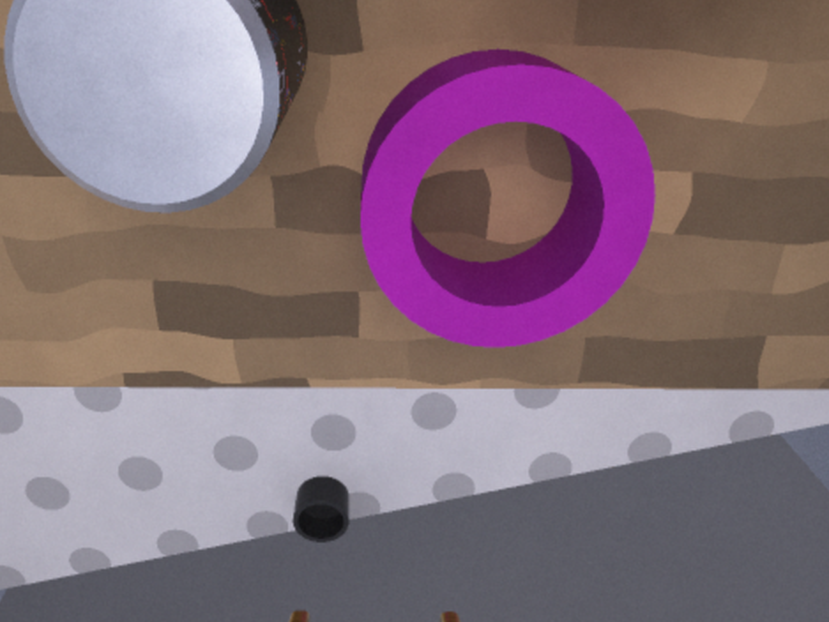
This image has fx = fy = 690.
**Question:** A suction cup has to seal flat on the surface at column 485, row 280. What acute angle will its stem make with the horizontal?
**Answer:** 0 degrees

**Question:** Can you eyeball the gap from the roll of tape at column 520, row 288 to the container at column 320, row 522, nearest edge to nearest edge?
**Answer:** 128 millimeters

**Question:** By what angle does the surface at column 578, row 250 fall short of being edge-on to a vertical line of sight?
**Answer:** 0 degrees

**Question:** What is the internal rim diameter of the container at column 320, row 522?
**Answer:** 25 millimeters

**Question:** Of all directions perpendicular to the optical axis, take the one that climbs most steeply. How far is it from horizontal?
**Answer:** 27 degrees

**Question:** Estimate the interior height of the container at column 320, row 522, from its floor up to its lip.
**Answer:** 15 millimeters

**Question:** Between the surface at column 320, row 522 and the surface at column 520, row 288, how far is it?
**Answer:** 187 millimeters

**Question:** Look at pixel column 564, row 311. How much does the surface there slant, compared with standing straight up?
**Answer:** 90 degrees

